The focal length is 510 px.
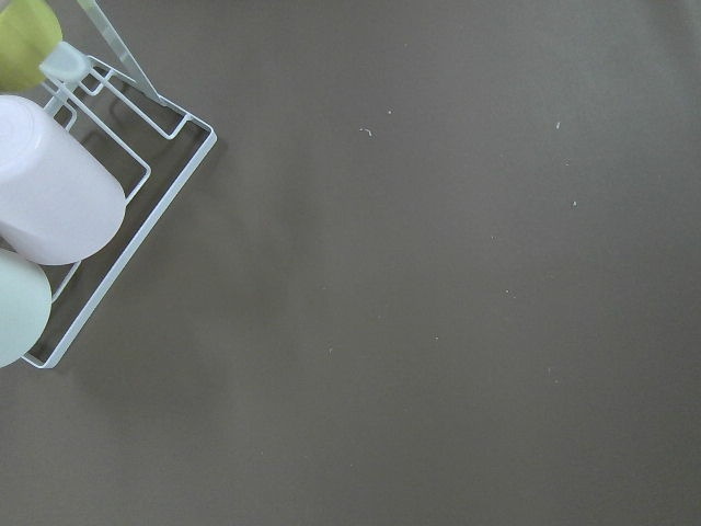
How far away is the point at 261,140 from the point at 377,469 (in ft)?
0.911

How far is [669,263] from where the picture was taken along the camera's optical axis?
0.417 m

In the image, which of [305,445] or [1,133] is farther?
[305,445]

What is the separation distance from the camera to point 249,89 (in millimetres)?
436

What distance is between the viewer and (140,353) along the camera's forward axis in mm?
391

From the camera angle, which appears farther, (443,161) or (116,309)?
(443,161)

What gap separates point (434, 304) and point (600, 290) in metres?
0.136

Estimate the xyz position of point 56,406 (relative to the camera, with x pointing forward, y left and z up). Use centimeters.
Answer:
(38.2, 22.1, -10.5)

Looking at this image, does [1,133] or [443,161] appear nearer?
[1,133]

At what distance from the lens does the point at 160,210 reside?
1.339 ft

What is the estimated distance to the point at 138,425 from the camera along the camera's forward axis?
38.1cm

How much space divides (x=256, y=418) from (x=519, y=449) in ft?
0.657

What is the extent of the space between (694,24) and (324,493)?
519 mm

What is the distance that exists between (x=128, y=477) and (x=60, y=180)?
0.738 feet

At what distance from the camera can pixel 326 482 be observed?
0.377m

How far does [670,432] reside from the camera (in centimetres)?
39.2

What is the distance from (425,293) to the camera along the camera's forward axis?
407 millimetres

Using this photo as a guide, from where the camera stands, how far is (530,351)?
40.0cm

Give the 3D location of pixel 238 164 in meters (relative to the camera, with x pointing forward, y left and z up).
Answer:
(0.423, 0.094, 0.084)

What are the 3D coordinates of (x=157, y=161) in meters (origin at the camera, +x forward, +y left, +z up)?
(0.419, 0.159, 0.086)

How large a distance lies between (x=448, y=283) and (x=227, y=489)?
22.9cm
